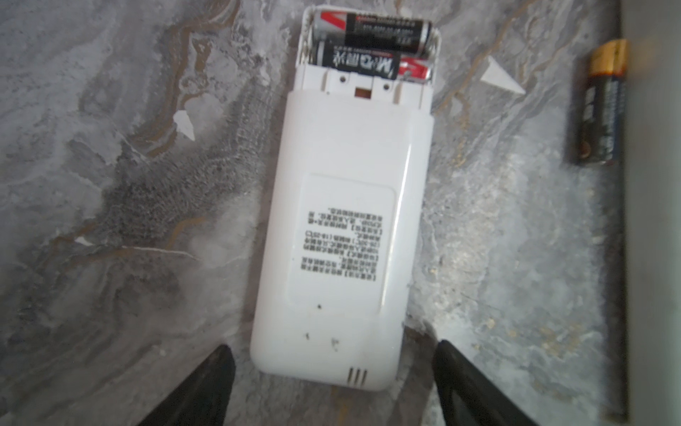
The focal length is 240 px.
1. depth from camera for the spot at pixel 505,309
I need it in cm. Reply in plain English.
Measured from the camera, the spot at pixel 505,309 is 9.7 centimetres away.
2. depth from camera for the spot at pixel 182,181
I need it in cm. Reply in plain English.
Measured from the camera, the spot at pixel 182,181 is 9.9 centimetres away.
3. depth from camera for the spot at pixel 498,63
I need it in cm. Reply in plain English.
Measured from the camera, the spot at pixel 498,63 is 9.8 centimetres away.
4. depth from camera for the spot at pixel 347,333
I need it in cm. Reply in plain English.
Measured from the camera, the spot at pixel 347,333 is 8.4 centimetres away.
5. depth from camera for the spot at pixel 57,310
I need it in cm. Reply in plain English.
Measured from the camera, the spot at pixel 57,310 is 10.0 centimetres away.
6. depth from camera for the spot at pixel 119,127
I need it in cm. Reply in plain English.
Measured from the camera, the spot at pixel 119,127 is 10.0 centimetres away.
